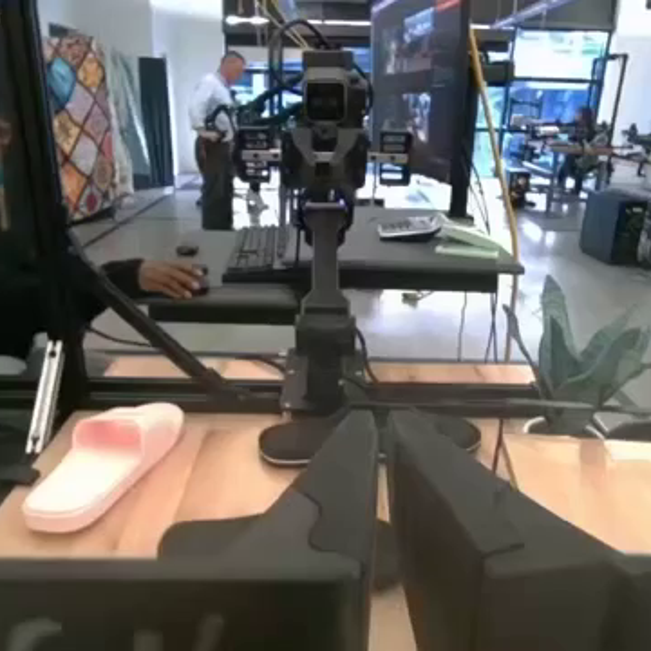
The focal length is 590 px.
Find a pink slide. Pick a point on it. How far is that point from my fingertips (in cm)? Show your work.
Where the fingertips would meet: at (390, 431), depth ≈ 10.9 cm
Pink slide: at (125, 440), depth ≈ 69.5 cm
Ahead = object depth - fingertip depth = 69.5 - 10.9 = 58.6 cm
Right of the fingertips ≈ -25.6 cm
Down from the fingertips ≈ 11.1 cm
Total distance = √(ahead² + right² + down²) = √(58.6² + (-25.6)² + 11.1²) = 64.9 cm
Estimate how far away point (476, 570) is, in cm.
6.8
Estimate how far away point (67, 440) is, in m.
0.768
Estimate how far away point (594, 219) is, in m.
4.880
